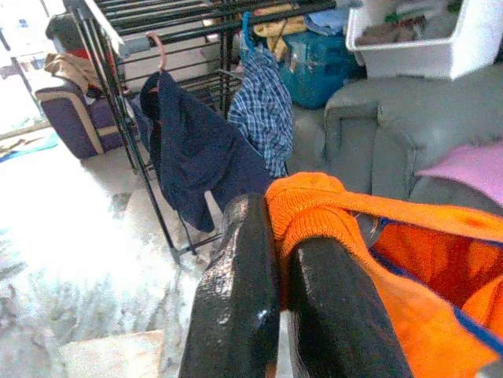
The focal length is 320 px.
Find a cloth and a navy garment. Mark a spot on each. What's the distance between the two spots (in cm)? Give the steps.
Cloth: pixel (261, 114), depth ≈ 62.3 cm
Navy garment: pixel (236, 171), depth ≈ 64.5 cm
Gap in the image plane ≈ 12.0 cm
Depth gap = 64.5 − 62.3 = 2.2 cm
Total distance = √(gap in the image plane² + depth gap²) = √(12.0² + 2.2²) = 12.2 cm
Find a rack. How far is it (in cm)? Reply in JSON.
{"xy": [112, 27], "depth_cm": 59.5}
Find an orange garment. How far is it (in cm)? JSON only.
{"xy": [475, 267], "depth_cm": 13.3}
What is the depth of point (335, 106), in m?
1.004
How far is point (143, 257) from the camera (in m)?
1.217
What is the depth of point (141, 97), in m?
0.669
